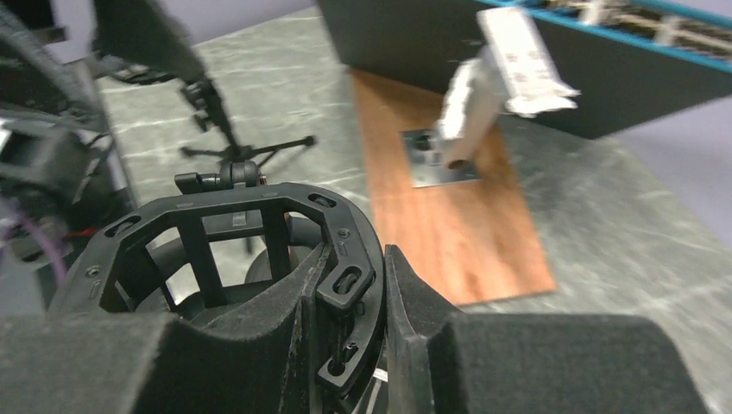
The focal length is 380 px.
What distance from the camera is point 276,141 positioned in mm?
578

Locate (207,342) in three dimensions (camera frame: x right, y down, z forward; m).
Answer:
(-0.019, 0.016, 0.042)

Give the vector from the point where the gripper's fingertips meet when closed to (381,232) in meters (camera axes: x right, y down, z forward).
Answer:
(0.018, 0.018, 0.358)

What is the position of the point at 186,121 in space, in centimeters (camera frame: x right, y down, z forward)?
(-29.3, -13.2, 58.6)

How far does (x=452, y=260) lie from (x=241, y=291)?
37.3 centimetres

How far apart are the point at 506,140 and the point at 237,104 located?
1.439 ft

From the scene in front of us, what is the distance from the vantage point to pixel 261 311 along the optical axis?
3.19 inches

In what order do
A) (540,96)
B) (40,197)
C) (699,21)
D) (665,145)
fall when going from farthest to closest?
(665,145), (40,197), (699,21), (540,96)

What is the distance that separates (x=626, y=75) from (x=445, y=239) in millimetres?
272

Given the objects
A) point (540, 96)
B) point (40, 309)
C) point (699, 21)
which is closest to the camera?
point (540, 96)

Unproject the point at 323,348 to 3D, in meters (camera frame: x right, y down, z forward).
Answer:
(-0.015, 0.042, 0.110)

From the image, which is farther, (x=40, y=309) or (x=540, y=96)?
(x=40, y=309)

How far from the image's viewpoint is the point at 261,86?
2.054ft

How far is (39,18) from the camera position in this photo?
22.7cm

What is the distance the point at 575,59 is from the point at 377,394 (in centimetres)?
40.5

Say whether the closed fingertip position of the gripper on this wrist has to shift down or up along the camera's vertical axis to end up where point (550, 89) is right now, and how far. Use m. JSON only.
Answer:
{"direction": "up", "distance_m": 0.110}

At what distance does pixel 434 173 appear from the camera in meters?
0.548

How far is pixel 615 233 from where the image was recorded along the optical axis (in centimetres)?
53.8

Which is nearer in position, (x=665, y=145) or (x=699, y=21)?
(x=699, y=21)

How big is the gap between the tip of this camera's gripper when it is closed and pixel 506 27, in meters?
0.266

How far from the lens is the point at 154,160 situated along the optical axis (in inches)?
21.75

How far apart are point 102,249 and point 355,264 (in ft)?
0.278

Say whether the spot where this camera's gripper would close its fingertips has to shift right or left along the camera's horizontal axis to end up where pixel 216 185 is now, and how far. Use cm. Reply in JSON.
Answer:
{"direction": "left", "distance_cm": 6.2}

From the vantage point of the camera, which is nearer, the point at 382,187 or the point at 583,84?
the point at 583,84

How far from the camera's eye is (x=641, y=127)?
1.888 ft

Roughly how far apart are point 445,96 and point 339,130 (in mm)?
186

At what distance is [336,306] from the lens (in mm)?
102
